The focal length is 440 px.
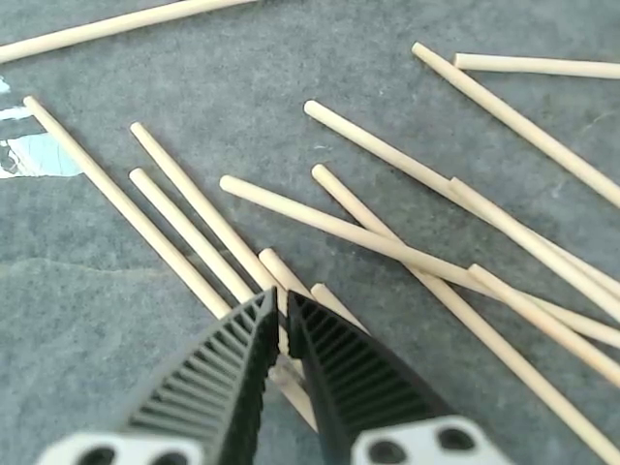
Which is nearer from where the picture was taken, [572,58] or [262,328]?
[262,328]

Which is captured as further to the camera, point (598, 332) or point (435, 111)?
point (435, 111)

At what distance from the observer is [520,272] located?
15.0 centimetres

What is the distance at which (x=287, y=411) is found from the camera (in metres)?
0.138

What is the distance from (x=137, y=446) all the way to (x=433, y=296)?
10.6 cm

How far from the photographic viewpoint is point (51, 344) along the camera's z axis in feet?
0.476

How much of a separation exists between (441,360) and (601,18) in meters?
0.150

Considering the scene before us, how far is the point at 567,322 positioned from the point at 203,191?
0.131 meters

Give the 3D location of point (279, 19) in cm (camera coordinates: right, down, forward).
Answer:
(-1.2, -8.6, 17.7)

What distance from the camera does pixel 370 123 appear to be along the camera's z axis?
0.541 ft

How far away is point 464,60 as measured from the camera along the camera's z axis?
169 mm

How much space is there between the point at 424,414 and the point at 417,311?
7.2 centimetres

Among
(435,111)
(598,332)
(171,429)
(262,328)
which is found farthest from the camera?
(435,111)

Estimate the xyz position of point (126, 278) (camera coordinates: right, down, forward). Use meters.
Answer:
(-0.063, 0.015, 0.150)

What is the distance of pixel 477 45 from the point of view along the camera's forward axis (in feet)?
0.564

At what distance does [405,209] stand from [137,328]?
0.100 m

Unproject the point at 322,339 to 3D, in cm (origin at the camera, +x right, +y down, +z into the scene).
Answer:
(0.3, 2.5, 10.2)

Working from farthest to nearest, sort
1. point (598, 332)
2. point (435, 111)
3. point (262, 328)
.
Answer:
point (435, 111) → point (598, 332) → point (262, 328)

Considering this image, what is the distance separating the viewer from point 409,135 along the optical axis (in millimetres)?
163

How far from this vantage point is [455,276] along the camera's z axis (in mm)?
144

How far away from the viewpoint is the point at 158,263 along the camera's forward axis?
15.2 cm

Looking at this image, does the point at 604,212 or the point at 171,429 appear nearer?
the point at 171,429
